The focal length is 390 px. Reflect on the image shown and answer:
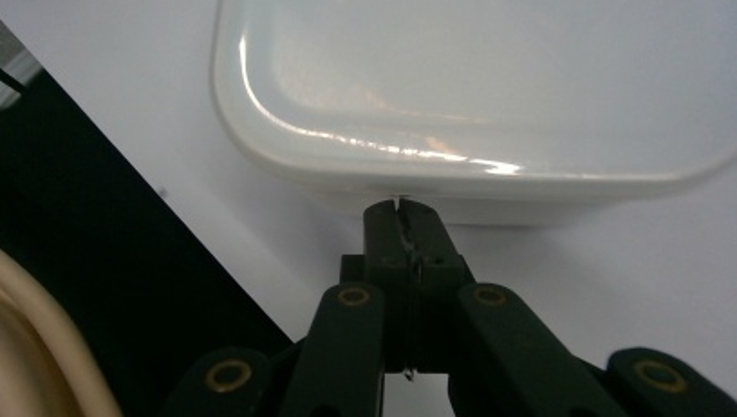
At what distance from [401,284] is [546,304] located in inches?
3.38

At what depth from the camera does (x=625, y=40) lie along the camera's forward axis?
0.506ft

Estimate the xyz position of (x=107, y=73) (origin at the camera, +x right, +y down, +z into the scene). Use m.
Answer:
(-0.119, -0.062, 0.176)

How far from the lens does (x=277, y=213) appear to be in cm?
15.3

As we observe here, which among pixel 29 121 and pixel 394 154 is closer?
pixel 394 154

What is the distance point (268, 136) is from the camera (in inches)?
6.00

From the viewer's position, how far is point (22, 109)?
0.899 ft

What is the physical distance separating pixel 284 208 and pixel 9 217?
226mm

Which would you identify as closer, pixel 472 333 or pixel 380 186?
pixel 472 333

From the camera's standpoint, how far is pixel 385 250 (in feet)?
0.285

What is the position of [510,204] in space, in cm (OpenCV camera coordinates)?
(5.4, -0.1, 14.9)

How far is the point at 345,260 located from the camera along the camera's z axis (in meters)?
0.097

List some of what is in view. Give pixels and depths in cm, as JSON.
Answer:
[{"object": "container", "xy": [486, 76], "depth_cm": 15.7}]

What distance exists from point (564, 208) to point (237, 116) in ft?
0.431

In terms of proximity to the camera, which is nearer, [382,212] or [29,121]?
[382,212]

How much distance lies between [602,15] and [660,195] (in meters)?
0.075

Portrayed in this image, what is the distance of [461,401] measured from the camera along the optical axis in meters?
0.072

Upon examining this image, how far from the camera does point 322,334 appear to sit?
0.203 ft
